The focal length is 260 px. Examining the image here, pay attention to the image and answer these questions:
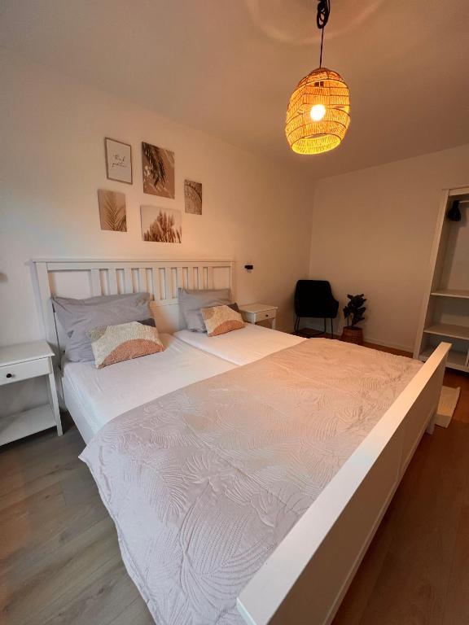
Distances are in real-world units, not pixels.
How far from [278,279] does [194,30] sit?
2752 mm

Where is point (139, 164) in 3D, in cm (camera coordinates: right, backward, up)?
(-80, -216, 125)

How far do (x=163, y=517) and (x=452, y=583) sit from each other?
1.23 metres

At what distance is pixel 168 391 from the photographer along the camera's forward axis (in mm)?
1384

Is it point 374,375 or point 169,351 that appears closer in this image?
point 374,375

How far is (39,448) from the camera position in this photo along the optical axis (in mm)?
1697

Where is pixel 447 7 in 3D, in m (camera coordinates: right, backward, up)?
(1.04, -1.25, 1.49)

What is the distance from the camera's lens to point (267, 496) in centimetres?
77

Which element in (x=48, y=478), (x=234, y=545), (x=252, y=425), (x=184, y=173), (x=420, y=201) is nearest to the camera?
(x=234, y=545)

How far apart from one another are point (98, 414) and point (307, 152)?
1777mm

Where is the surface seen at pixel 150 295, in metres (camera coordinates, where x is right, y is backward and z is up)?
(-0.78, -2.37, 0.16)

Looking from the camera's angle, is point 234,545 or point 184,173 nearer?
point 234,545

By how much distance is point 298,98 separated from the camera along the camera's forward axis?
121cm

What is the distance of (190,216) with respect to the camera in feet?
8.49

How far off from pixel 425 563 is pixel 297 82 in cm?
281

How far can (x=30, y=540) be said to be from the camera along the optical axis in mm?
1163

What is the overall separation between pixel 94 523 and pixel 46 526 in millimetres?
219

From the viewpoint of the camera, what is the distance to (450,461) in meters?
1.66

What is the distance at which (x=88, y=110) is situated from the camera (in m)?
1.87

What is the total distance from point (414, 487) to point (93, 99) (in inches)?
131

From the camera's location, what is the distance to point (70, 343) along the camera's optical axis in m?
1.78

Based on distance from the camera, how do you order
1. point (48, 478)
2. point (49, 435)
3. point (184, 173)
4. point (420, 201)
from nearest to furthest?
1. point (48, 478)
2. point (49, 435)
3. point (184, 173)
4. point (420, 201)
